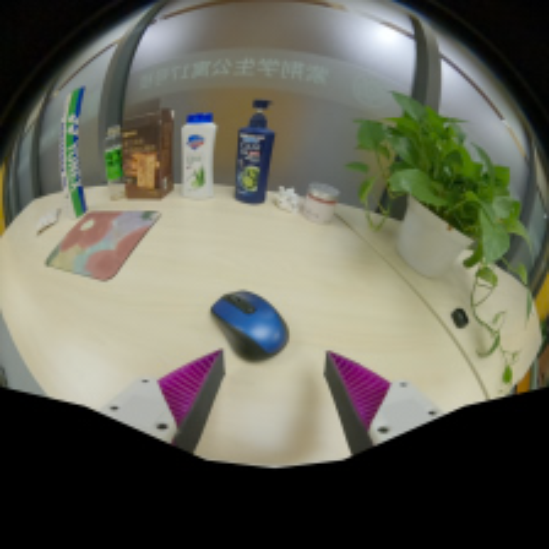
> If the box at 148,140 were slid sideways to the farther side edge of the photo, which edge would it reach, left or right?
right
> Suppose the box at 148,140 gets flicked horizontally so it leaves the picture as soon as possible. Does it go right or left?
left
